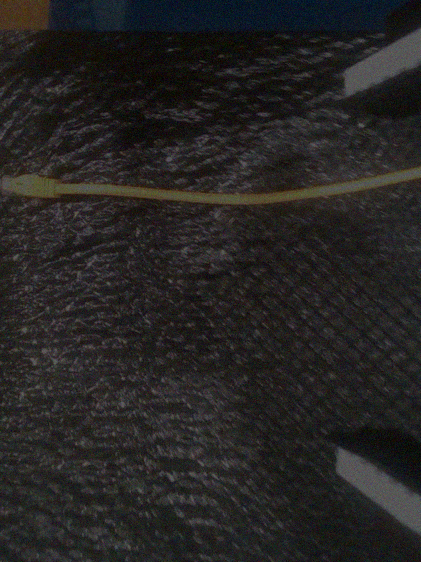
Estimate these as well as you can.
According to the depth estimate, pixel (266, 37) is 35 centimetres from the camera.
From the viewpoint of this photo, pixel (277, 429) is 32 centimetres away.
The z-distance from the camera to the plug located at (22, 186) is 34 centimetres.
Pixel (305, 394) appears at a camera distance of 32 centimetres.
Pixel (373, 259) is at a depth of 33 centimetres.
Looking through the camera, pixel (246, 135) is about 34 centimetres away.
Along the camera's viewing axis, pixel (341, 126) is 33 centimetres out.
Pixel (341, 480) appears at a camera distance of 32 centimetres.
